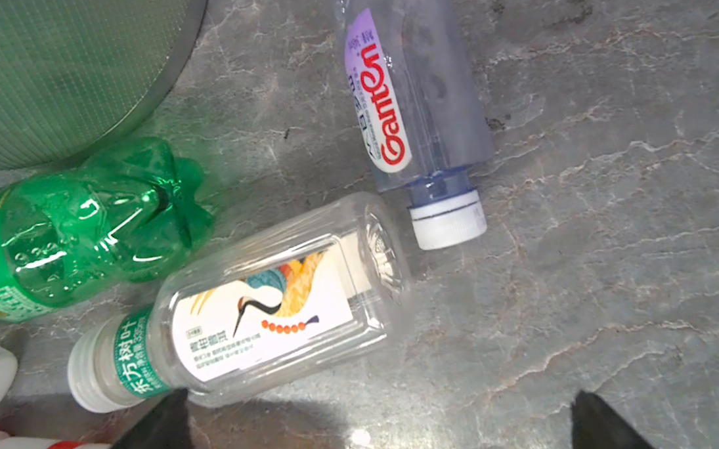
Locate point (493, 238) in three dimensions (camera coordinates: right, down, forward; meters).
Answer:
(0.069, 0.006, 0.226)

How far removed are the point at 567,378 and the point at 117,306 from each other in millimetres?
243

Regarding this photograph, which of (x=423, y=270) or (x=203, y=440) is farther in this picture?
(x=203, y=440)

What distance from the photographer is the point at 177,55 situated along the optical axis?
232 mm

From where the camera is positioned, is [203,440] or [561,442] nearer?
[561,442]

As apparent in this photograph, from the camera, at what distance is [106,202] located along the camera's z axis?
0.194 metres

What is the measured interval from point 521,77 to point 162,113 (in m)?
0.196

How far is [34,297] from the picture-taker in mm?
207

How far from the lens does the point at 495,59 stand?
0.720ft

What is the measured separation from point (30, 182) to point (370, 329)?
0.166 meters

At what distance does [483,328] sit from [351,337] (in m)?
0.089

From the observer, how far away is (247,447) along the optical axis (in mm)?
253

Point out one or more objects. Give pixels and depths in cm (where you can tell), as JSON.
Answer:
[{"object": "crane-labelled bottle", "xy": [282, 306], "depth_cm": 17.5}, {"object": "clear Ganten bottle", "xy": [396, 41]}]

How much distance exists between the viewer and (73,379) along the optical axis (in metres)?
0.221

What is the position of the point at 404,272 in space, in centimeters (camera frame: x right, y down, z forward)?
(2.3, 2.1, 22.1)

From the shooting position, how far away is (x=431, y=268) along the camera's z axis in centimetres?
23.2

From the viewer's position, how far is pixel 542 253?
223mm

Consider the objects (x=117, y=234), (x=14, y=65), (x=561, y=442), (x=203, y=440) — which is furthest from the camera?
(x=203, y=440)
